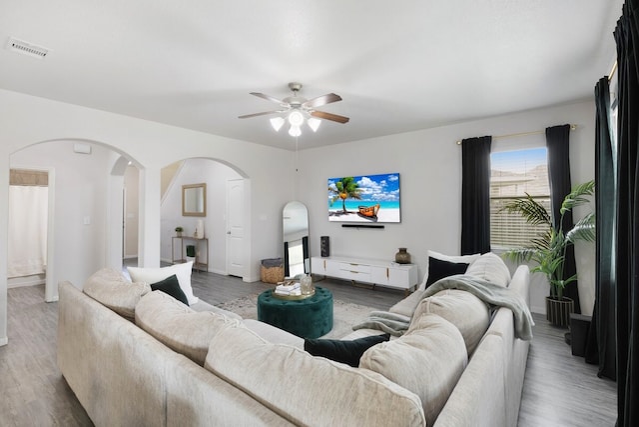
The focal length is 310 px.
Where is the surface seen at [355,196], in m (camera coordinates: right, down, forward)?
(0.66, -0.31, 5.57)

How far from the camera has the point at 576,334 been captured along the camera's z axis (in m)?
2.85

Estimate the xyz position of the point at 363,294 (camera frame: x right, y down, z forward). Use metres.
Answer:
(0.71, 1.29, 4.93)

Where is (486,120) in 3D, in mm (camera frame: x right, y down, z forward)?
(2329, -1293, 4305)

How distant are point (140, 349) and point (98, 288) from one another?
39.2 inches

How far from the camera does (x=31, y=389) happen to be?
232cm

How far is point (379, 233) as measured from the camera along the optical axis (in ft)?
17.5

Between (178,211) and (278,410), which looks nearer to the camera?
(278,410)

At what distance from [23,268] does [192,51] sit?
5.53 meters

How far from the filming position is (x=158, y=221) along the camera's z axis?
4367mm

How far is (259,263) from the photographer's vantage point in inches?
230

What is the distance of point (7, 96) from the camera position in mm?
3180

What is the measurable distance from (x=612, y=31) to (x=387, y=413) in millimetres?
2970

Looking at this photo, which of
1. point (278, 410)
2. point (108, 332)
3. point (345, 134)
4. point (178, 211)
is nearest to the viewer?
point (278, 410)

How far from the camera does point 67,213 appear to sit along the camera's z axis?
4723 millimetres

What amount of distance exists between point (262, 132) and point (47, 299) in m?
3.98

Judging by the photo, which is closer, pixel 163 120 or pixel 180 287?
pixel 180 287

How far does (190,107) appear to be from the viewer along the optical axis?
373cm

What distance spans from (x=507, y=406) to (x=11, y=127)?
4.78 metres

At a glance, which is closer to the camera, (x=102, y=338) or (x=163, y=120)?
(x=102, y=338)

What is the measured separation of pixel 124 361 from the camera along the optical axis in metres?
1.50

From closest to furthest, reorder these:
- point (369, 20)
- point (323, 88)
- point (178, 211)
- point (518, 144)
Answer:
point (369, 20), point (323, 88), point (518, 144), point (178, 211)

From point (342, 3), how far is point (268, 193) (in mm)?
4378
